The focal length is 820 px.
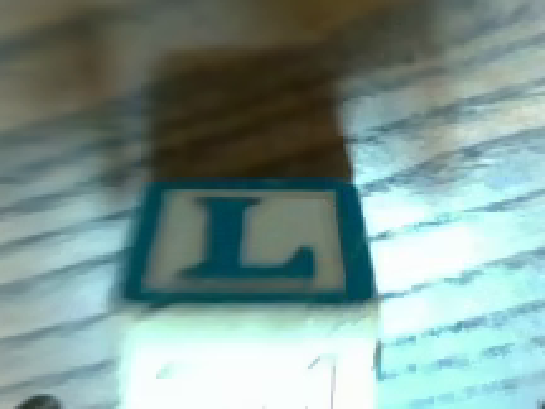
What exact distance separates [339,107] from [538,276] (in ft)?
0.14

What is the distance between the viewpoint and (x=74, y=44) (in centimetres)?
10.5

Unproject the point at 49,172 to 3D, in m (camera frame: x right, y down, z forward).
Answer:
(-0.031, -0.005, 0.114)

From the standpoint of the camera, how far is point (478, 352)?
0.13 m

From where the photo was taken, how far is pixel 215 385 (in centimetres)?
9.4

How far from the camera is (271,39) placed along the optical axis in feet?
0.34

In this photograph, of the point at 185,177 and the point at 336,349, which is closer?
the point at 336,349

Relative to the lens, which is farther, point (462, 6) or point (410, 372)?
point (410, 372)

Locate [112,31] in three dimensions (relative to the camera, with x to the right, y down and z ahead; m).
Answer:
(-0.021, -0.022, 0.105)

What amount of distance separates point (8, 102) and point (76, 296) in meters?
0.03

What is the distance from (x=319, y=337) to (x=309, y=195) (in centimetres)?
2.5

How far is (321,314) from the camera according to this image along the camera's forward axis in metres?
0.09

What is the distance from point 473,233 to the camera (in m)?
0.12

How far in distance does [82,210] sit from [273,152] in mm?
29

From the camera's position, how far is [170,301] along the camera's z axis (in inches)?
3.59

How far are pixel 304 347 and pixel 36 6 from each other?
5.4cm

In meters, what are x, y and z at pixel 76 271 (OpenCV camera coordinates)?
(-0.029, 0.010, 0.122)

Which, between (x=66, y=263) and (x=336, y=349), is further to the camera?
(x=66, y=263)

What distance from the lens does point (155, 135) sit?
4.40 inches

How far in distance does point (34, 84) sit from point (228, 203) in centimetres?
3.0

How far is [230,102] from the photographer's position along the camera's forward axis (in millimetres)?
110
